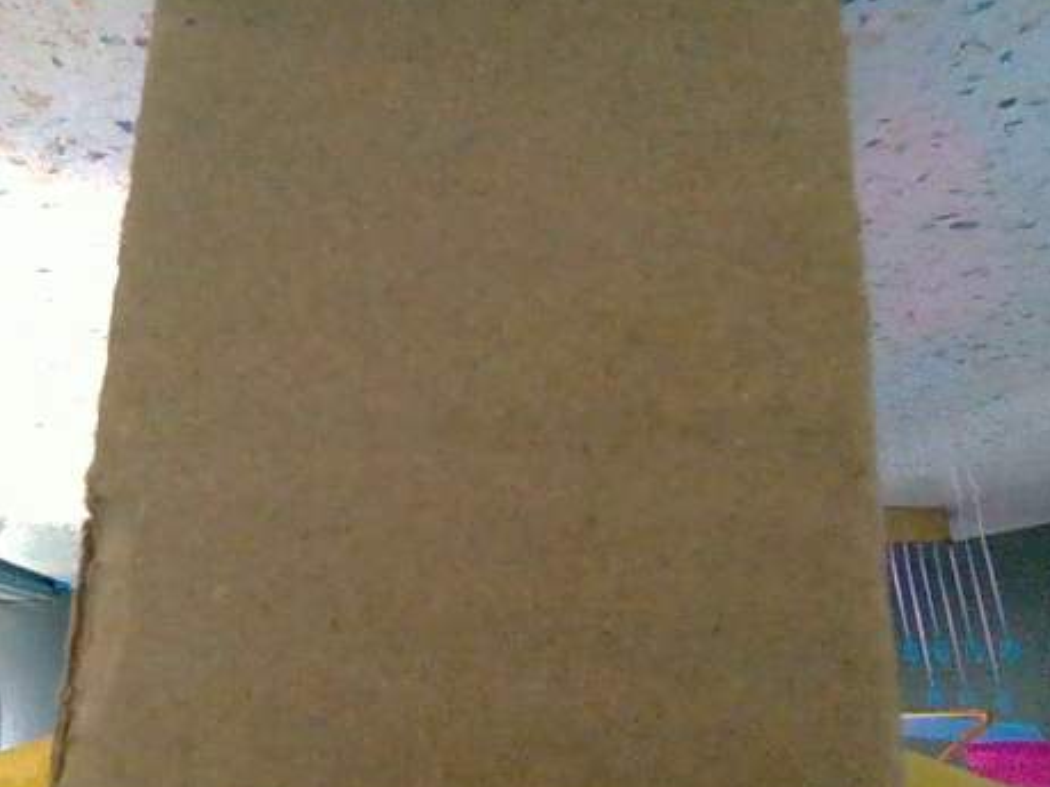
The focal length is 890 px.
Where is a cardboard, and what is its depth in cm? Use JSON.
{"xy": [479, 650], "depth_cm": 5.7}
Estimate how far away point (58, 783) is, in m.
0.056
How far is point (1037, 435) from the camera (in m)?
0.339
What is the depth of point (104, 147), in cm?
12.5
